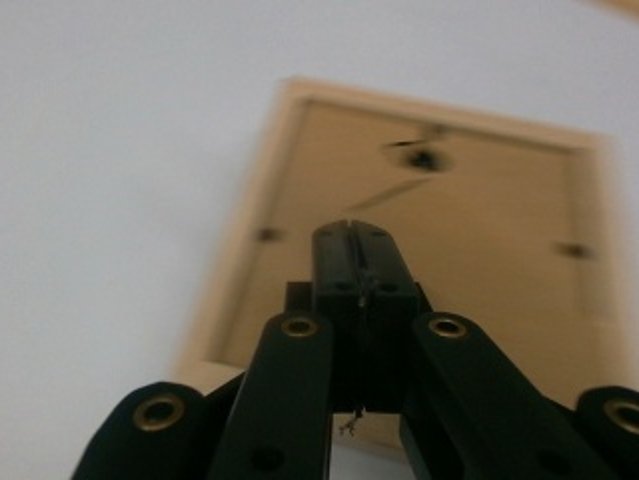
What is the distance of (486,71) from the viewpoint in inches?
8.73

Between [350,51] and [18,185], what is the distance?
0.165 meters

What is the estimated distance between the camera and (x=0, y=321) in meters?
0.142

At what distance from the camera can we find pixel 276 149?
0.151 m

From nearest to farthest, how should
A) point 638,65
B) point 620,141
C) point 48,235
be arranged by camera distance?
1. point 48,235
2. point 620,141
3. point 638,65

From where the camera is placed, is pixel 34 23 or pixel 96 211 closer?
pixel 96 211

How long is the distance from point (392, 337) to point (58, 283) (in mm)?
128

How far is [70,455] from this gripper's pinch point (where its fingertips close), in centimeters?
9.7

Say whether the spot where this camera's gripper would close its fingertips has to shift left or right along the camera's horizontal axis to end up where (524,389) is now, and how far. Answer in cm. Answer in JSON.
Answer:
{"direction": "right", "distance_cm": 2.2}

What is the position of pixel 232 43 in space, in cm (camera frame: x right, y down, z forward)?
(-4.5, -10.1, 22.1)

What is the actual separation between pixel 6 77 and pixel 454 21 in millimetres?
231

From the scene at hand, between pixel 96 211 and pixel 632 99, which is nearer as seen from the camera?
pixel 96 211

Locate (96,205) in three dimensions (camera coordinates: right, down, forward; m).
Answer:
(-0.088, -0.014, 0.167)

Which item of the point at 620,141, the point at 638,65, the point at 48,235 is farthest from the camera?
the point at 638,65

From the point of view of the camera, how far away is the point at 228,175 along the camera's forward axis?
17.9 centimetres

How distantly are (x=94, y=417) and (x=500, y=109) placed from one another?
20.9cm

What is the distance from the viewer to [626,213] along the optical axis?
0.596 feet

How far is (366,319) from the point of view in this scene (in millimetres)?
78

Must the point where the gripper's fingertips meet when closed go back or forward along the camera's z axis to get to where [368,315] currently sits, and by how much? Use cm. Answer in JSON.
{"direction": "back", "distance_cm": 3.5}

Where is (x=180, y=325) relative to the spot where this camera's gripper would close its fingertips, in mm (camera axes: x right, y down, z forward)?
(-52, 22, 33)

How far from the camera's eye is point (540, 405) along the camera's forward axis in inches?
2.19

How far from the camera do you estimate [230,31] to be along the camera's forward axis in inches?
8.90

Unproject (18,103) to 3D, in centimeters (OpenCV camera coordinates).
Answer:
(-13.7, -6.3, 19.2)

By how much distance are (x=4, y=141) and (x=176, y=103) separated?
0.074 metres

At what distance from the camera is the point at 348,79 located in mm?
212

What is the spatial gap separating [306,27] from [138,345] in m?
0.182
